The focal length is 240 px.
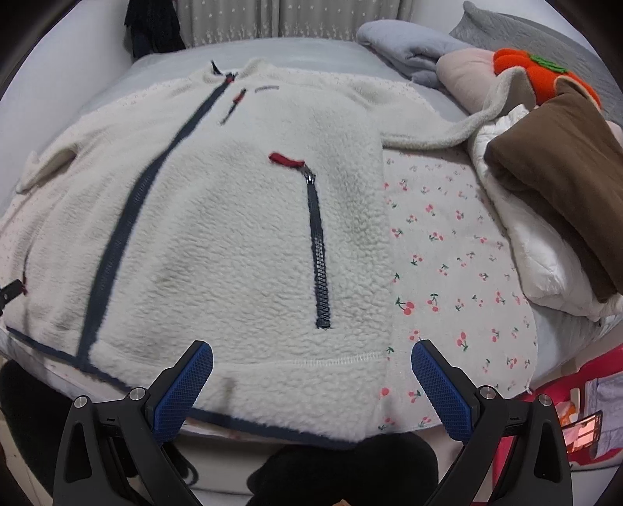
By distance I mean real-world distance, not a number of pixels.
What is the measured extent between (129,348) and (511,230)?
1.345ft

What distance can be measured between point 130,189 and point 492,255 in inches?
16.47

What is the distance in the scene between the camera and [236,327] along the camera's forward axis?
155 millimetres

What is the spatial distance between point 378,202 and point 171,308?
17.3 cm

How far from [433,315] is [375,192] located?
0.372 feet

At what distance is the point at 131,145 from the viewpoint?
0.819ft

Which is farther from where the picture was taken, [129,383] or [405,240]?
[405,240]

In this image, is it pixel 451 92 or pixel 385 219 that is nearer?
pixel 385 219

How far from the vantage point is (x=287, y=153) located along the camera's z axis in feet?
0.780

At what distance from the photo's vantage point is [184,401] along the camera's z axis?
0.075 m

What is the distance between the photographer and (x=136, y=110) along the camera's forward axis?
310 mm

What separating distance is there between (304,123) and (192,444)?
357mm

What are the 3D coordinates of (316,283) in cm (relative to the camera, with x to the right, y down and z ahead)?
(0.2, 0.7, 17.1)

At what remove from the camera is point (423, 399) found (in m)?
0.154

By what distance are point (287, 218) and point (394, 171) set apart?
0.528 feet

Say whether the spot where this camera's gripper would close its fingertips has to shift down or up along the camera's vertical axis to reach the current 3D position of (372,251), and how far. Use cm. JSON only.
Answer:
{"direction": "up", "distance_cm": 5.2}

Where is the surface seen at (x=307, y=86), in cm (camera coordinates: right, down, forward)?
(-0.9, -30.8, 30.9)

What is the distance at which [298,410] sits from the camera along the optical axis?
11.6 centimetres

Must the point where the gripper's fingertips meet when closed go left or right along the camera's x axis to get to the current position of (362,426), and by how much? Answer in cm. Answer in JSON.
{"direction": "right", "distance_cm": 2.7}

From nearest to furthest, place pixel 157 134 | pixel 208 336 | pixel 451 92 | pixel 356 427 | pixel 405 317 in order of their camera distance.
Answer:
pixel 356 427
pixel 208 336
pixel 405 317
pixel 157 134
pixel 451 92

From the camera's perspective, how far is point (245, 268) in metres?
0.175

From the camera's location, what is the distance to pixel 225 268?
0.571 ft

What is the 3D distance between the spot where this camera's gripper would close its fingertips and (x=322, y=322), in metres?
0.027

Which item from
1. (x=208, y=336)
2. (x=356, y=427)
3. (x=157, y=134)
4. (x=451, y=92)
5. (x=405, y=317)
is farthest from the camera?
(x=451, y=92)

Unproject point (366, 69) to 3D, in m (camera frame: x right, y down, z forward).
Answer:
(0.170, -0.646, 0.543)

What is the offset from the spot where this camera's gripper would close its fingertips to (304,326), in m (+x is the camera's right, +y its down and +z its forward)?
(-0.006, -0.002, 0.025)

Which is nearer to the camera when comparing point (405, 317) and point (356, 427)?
point (356, 427)
